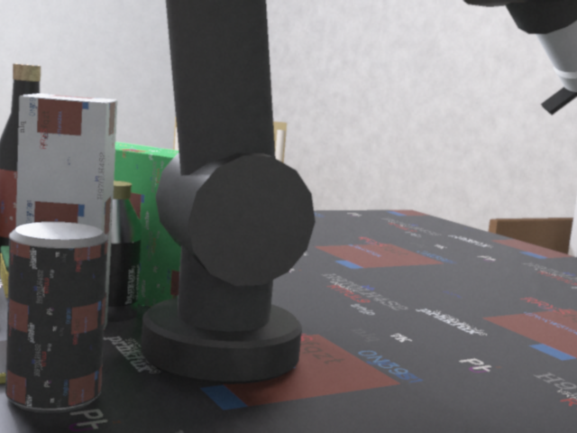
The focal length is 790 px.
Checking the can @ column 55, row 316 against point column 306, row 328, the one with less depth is the can @ column 55, row 316.
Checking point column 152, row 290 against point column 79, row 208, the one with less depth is point column 79, row 208.
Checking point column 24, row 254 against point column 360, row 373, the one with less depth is point column 24, row 254.
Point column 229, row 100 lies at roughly 0.598 m from the camera.
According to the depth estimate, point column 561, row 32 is 0.684 m from the camera.
